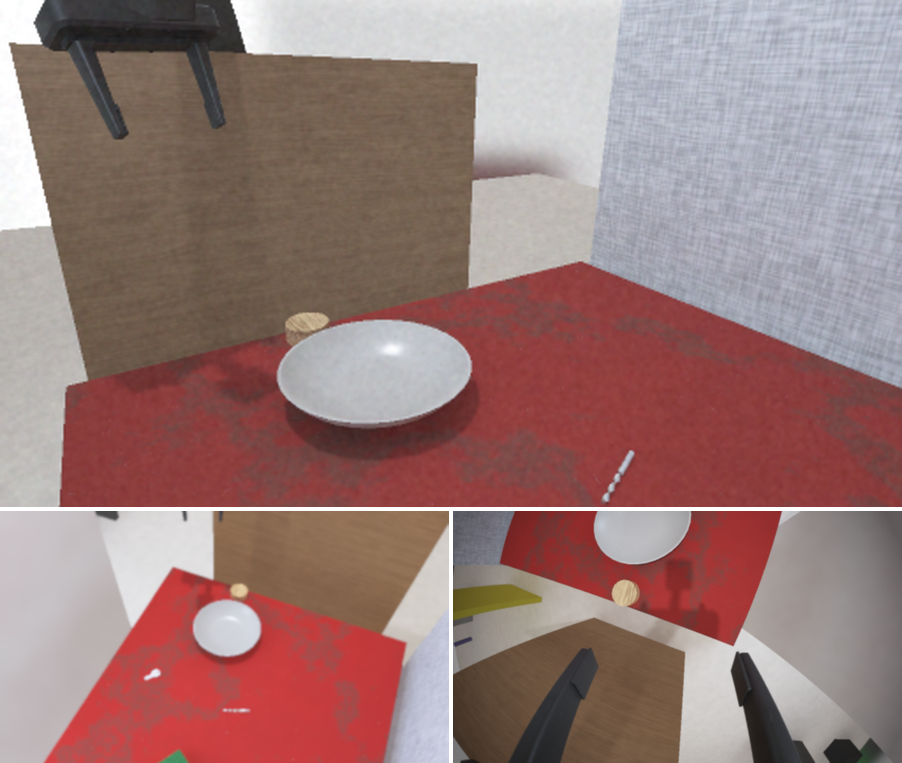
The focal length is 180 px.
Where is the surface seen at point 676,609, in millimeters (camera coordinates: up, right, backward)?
(52, -1, -332)

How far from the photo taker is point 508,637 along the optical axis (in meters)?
1.38

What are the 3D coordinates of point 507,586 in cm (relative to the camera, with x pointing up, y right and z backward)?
(49.1, -166.4, -110.2)

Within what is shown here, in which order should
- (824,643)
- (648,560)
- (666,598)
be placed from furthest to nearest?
(824,643) → (666,598) → (648,560)

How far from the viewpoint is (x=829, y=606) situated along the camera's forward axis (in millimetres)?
360

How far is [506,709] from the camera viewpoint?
0.930 feet

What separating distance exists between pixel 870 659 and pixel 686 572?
41.8 centimetres

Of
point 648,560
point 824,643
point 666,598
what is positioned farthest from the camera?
point 824,643

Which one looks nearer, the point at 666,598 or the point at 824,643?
the point at 666,598

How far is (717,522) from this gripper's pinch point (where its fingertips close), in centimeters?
31.0

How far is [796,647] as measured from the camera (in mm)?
467

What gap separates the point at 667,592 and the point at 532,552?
1.270ft

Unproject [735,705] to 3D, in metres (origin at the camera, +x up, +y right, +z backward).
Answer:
(-0.593, 0.503, -1.381)

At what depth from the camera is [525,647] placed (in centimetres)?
55.3

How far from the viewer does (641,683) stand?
705mm

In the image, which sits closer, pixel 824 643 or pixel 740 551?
pixel 740 551

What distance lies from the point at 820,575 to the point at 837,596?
12.8cm

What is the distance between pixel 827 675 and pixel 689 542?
1.423 ft

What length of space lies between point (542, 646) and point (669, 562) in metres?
0.69

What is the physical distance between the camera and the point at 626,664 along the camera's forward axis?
807mm

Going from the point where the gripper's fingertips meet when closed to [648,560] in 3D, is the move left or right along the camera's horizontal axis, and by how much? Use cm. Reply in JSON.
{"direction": "left", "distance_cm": 4.2}

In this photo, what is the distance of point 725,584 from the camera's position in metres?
0.31

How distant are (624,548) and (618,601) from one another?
0.343 ft

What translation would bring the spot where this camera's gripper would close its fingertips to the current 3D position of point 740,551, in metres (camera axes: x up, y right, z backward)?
(0.176, 0.129, -0.197)

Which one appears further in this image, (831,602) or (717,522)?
(831,602)

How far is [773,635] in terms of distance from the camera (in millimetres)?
640
